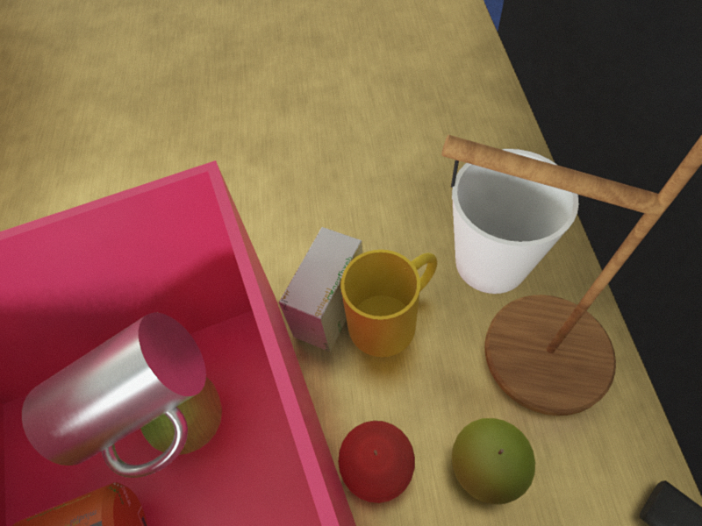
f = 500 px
- The mug seen at x=118, y=396 is how far from the camera? A rough figure will do.
- 0.36 meters from the camera.
- Depth of the point at x=182, y=174 from the viewer? A rough figure will do.
- The camera is 0.36 meters from the point at x=182, y=174.
- what's the real distance the mug seen at x=118, y=396 to the cup seen at x=505, y=219
A rough figure will do.
- Looks like 0.31 meters.
- What's the as-the-crow-flies distance from the point at x=489, y=211 to the point at x=32, y=146? A rough figure will do.
- Best guess: 0.65 meters.
- In terms of distance from the camera, does the box seen at x=319, y=289 exceed the cup seen at x=505, y=219? Write 1 for yes and 0 for no.
- 1
- Judge whether the point at x=533, y=100 lies more than 0.58 meters away from the camera. Write 1 for yes and 0 for no.
- 1
- Can you tell how far the point at x=537, y=201 is from the camera? A rough figure will do.
- Depth: 0.34 meters.
- Estimate depth: the point at x=32, y=146. A rough figure will do.
- Looks like 0.70 meters.
